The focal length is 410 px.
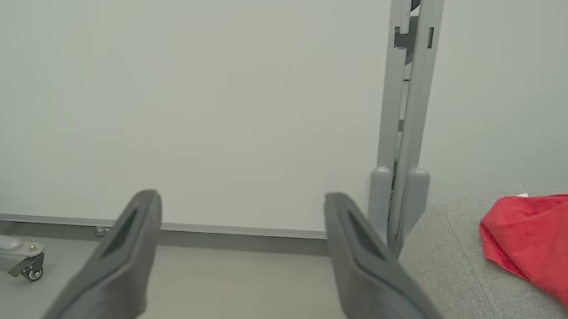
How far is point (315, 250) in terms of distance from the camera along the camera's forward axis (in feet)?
3.16

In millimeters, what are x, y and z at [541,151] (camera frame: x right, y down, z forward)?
(462, -14, 805)

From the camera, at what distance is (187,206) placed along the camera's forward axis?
913 millimetres

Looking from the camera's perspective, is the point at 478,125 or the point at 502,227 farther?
the point at 478,125

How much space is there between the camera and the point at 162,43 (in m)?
0.77

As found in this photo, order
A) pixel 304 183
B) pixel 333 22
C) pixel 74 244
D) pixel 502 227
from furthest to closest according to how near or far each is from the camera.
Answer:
1. pixel 74 244
2. pixel 304 183
3. pixel 333 22
4. pixel 502 227

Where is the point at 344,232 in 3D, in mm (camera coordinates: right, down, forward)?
(14, 17, 98)

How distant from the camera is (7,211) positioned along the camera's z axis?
0.96 metres

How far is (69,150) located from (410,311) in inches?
37.51

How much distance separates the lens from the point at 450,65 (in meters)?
0.76

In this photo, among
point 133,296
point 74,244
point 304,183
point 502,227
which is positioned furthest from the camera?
point 74,244

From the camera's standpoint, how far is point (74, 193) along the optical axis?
0.92 m

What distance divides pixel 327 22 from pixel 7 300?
2.833 feet

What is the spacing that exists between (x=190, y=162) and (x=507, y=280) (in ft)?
2.09

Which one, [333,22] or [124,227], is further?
[333,22]

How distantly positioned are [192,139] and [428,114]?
0.46 meters

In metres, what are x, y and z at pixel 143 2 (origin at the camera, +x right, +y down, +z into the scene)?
(-0.262, -0.294, 0.743)

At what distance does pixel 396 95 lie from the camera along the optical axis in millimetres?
790

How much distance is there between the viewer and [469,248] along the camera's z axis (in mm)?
439

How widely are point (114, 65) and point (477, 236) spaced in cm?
69.5

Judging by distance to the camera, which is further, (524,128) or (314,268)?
(314,268)

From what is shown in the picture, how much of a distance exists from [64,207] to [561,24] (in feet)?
3.48

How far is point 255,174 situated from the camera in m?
0.87
